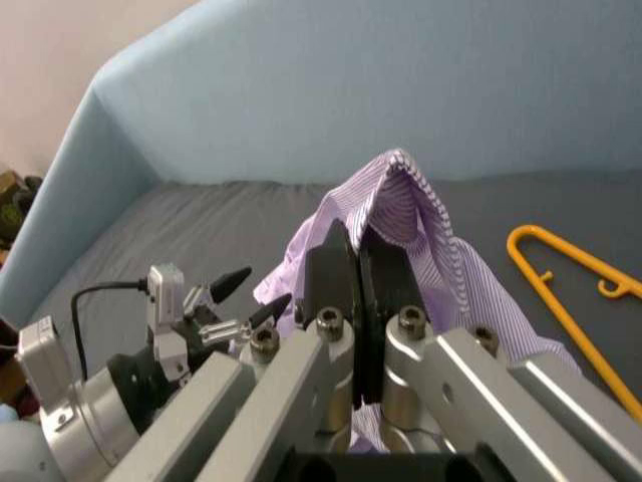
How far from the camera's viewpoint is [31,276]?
3.758 ft

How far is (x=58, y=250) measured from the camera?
119.7cm

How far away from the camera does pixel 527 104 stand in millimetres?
508

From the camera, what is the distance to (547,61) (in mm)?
466

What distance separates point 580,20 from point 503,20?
0.091 m

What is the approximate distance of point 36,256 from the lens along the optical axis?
1.155m

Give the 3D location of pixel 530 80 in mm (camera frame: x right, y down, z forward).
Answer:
(323, -185, 489)

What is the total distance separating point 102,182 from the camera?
1283 mm

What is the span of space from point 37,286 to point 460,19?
1436 mm

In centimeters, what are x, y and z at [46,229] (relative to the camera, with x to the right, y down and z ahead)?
(-97.4, -3.9, 116.9)

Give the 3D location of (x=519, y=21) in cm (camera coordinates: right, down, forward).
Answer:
(28.9, -23.8, 46.1)

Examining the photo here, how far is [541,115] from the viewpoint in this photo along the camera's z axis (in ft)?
1.657

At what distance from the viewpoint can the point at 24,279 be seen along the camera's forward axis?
3.717 feet

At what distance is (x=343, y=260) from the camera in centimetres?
12.3
